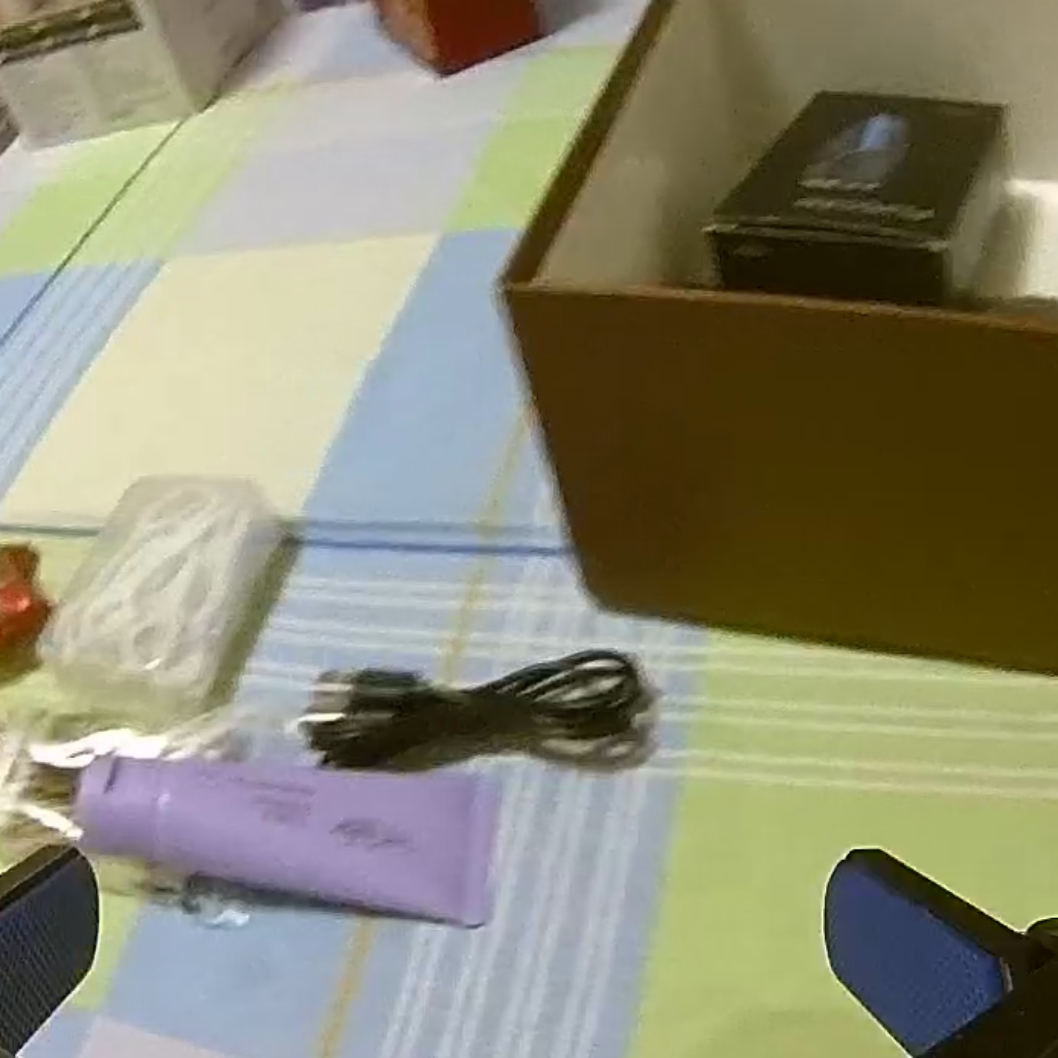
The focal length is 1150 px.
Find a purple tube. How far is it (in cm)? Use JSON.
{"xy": [282, 827], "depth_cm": 29.1}
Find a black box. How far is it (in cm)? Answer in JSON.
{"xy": [875, 201], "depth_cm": 33.1}
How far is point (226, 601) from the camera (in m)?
0.366
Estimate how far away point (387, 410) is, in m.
0.424
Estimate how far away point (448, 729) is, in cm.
31.7
